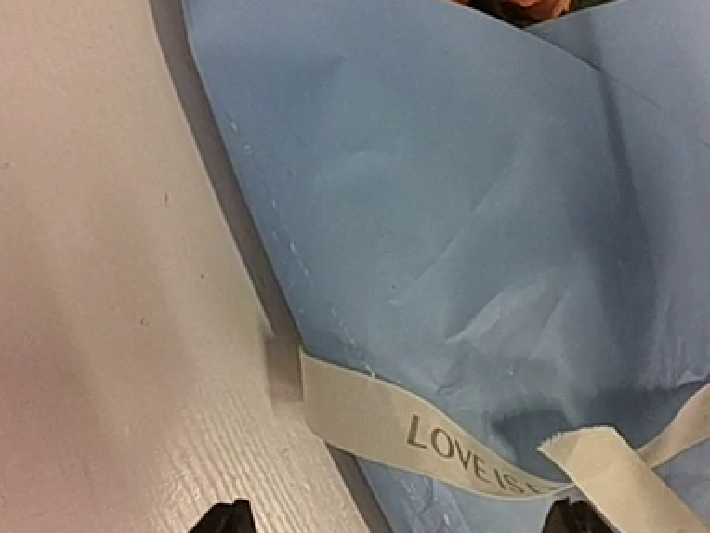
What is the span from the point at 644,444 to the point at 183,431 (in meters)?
0.172

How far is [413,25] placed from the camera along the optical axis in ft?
0.628

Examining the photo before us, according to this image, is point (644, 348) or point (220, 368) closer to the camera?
point (220, 368)

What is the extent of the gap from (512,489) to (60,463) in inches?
5.54

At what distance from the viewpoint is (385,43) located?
191mm

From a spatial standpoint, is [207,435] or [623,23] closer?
[207,435]

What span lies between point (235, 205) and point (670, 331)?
0.590ft

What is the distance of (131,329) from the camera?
0.188 metres

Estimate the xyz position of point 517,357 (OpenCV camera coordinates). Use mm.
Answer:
(55, 31, 209)

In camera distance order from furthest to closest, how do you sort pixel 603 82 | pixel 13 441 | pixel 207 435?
pixel 603 82 > pixel 207 435 > pixel 13 441

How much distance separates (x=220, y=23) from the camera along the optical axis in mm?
186

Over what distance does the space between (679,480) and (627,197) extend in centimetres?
12.7

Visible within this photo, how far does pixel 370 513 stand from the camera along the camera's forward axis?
21.6cm

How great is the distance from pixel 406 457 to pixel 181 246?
9.6 cm

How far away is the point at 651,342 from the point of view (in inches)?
9.21

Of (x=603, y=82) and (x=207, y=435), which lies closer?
(x=207, y=435)

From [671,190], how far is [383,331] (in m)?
0.139

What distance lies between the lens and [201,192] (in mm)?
204

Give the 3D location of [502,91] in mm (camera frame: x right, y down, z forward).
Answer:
(49, -58, 201)

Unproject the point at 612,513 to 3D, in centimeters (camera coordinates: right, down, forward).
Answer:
(8.7, 8.8, 19.6)

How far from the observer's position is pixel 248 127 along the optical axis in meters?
0.189

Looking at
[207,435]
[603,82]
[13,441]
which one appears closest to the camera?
[13,441]

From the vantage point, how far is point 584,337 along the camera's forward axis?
0.715ft
